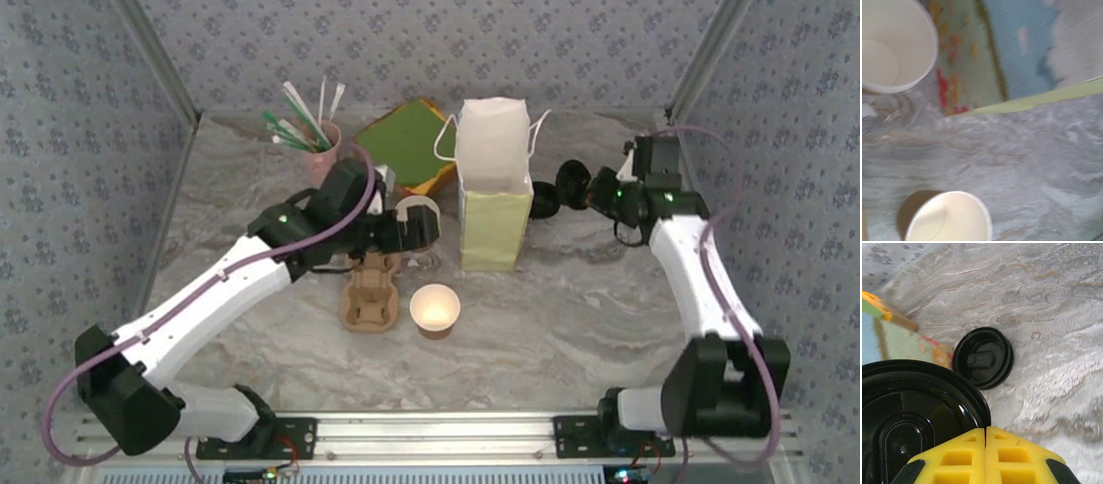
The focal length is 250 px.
how far ahead along the gripper direction is the open paper cup @ (x=947, y=233)
Measure in m. Tell me briefly. -> About 0.139 metres, forward only.
Give me the side offset to the open paper cup @ (x=947, y=233), measured from the fingertips. Measure in m. Tell me briefly. -> Looks like 0.037 metres to the left.
in gripper frame, up/down to the open paper cup @ (x=947, y=233), in m? Answer in a sentence. -> That's 0.185 metres down, gripper frame.
